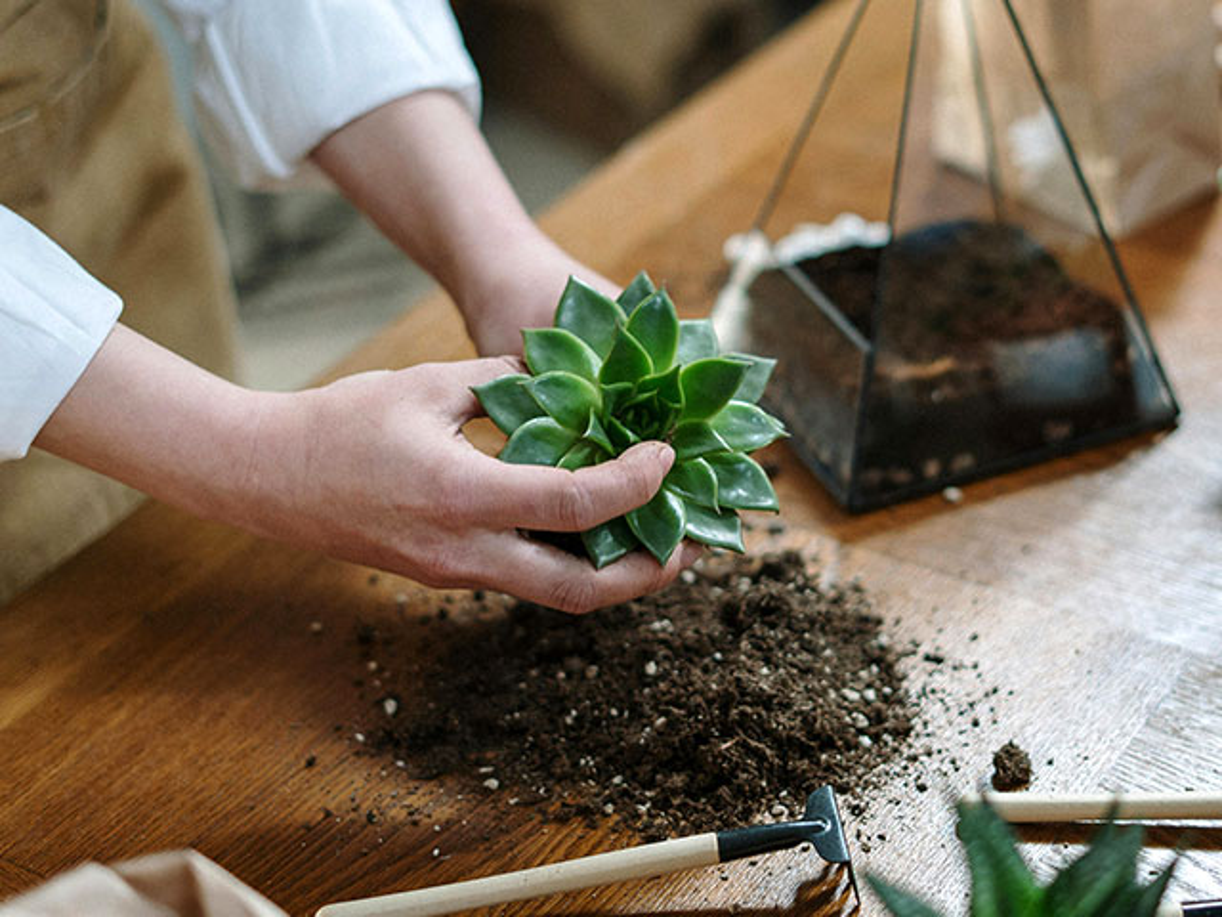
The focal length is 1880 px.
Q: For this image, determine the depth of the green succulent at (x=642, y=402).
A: 62.7 cm
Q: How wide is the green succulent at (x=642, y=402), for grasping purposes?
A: 10.1 cm
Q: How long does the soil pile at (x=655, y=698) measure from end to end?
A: 18.1 cm
